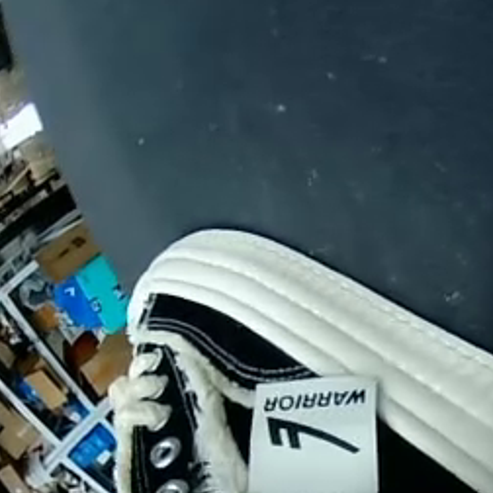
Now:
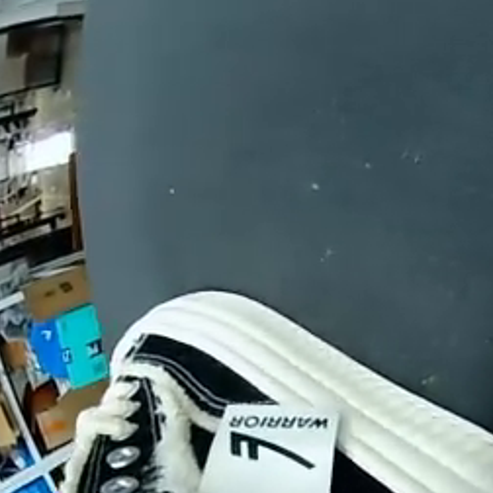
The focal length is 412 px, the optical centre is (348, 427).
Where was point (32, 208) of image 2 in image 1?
[23, 180]
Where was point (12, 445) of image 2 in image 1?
[64, 403]
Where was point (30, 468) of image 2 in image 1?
[86, 419]
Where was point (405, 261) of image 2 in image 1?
[400, 172]
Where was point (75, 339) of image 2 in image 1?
[99, 287]
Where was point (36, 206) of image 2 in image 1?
[27, 176]
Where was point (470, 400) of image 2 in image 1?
out of view
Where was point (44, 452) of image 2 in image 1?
[96, 400]
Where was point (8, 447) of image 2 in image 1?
[60, 406]
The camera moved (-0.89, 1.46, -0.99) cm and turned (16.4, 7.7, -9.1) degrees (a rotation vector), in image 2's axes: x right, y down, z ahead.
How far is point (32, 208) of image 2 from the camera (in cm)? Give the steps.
Match in image 1: (23, 180)
Lens distortion: too large to triangulate
Depth by eye: about 213.4 cm
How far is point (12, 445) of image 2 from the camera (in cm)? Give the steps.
Match in image 1: (64, 403)
Lens distortion: too large to triangulate
Depth by eye: about 225.4 cm
